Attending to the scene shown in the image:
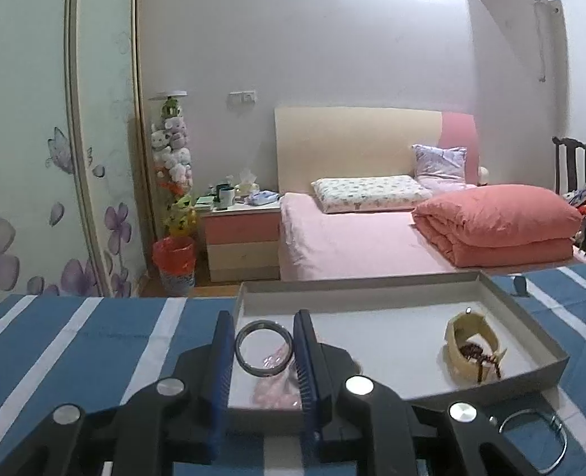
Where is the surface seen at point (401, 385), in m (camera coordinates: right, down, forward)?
(0.101, 0.134, 0.284)

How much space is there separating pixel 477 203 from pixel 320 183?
40.75 inches

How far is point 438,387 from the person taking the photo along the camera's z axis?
274 millimetres

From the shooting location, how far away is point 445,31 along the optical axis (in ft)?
6.62

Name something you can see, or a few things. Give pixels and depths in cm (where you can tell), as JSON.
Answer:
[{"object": "beige bracelet", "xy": [474, 363]}, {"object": "bed", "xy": [378, 242], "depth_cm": 145.5}, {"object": "silver bangle", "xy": [264, 349]}, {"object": "grey tray", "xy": [540, 337], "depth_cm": 28.4}, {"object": "pink bead bracelet", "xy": [277, 385]}]

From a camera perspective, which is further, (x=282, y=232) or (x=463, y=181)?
(x=463, y=181)

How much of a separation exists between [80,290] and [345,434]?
1.51m

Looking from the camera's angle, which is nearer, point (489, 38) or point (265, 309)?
point (265, 309)

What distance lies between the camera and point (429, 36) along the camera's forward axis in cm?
202.5

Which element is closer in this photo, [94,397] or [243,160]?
[94,397]

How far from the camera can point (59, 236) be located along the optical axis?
3.714ft

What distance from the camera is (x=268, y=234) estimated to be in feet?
6.55

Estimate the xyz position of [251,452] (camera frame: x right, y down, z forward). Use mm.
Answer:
(-28, 160, 220)

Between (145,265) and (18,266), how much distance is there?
1236 millimetres

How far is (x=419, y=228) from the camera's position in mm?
1562

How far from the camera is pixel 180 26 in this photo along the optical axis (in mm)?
1867

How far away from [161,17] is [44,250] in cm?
172.3

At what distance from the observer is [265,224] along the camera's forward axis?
1974 millimetres
